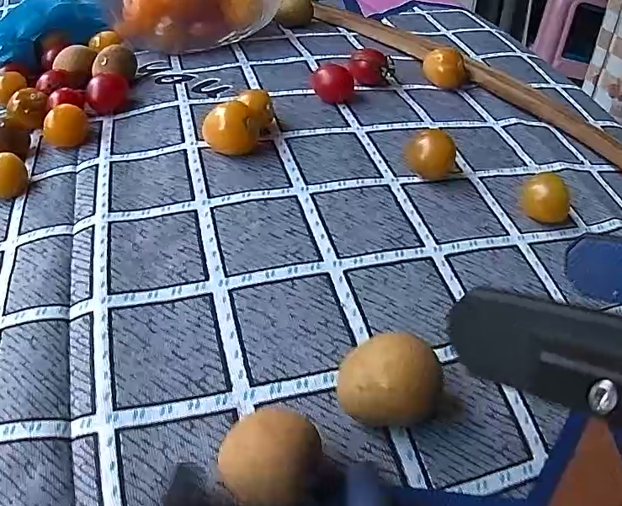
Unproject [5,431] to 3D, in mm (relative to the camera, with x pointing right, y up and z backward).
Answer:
(-86, -47, -121)

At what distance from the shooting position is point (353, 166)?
8.61 inches

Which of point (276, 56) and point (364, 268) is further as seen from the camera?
point (276, 56)

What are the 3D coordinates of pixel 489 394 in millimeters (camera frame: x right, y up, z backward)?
(53, -40, -143)

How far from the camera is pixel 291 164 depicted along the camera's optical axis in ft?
0.711

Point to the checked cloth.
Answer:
(146, 274)

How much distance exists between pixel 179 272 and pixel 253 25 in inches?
7.81

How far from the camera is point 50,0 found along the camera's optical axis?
276 millimetres

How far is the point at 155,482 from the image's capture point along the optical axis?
0.117 metres

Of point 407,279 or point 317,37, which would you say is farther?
point 317,37

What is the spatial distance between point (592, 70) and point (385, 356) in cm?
169.3

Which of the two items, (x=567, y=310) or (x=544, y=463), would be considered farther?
(x=544, y=463)

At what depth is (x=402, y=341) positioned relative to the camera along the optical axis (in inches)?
5.05

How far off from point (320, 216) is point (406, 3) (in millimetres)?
292

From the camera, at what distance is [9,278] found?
16.2cm

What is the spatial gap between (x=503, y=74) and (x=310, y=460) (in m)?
0.269

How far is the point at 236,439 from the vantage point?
109 mm

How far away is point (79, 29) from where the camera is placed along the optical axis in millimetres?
297
